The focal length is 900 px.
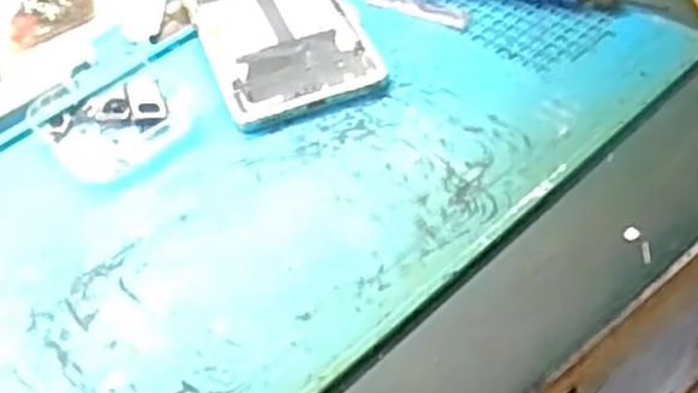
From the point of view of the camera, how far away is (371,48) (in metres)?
0.436

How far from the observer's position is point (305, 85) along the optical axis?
42.0cm

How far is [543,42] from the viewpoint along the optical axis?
438mm

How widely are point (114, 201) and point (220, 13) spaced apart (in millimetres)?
127

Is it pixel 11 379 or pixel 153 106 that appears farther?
pixel 153 106

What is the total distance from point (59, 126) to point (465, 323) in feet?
0.712

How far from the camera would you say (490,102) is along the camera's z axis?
0.412 meters

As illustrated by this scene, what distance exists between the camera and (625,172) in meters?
0.372

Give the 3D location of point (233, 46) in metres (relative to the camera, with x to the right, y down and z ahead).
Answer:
(-0.056, -0.074, 0.445)

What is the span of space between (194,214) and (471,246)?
118 mm

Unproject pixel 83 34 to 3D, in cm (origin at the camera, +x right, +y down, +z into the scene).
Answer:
(-13.9, -8.5, 47.8)

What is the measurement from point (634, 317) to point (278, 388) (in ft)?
0.442

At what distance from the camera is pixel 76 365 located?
335 millimetres

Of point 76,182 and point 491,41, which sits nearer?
point 76,182

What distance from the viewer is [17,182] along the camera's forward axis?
1.323 feet

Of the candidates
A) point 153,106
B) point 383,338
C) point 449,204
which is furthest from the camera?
point 153,106

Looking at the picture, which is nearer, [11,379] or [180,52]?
[11,379]

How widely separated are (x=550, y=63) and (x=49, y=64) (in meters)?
0.248

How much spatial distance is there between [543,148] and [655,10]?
4.44 inches

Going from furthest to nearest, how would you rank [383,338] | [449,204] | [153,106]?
[153,106] > [449,204] > [383,338]

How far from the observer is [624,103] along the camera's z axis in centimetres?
39.9

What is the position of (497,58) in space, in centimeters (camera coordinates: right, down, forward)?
(7.2, -6.7, 43.3)

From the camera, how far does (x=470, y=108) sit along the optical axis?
1.348ft
